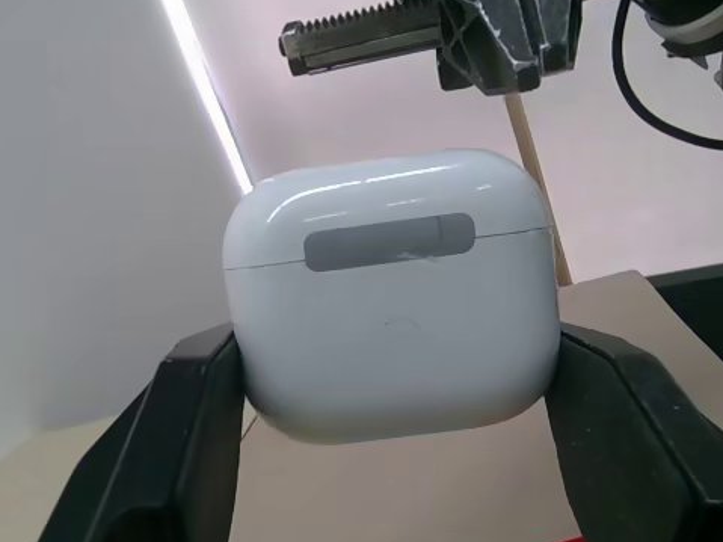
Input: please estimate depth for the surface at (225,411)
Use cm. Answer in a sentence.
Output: The camera is separated from the surface at (225,411) by 8 cm.
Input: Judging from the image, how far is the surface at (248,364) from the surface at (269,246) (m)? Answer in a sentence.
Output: In the real scene, the surface at (248,364) and the surface at (269,246) are separated by 0.02 m, point to point.
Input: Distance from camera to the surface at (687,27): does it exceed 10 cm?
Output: Yes
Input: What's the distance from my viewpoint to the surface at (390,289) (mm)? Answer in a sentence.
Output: The surface at (390,289) has a depth from the camera of 86 mm.
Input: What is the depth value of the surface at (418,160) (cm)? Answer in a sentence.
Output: The surface at (418,160) lies at roughly 9 cm from the camera.
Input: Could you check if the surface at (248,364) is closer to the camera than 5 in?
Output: Yes
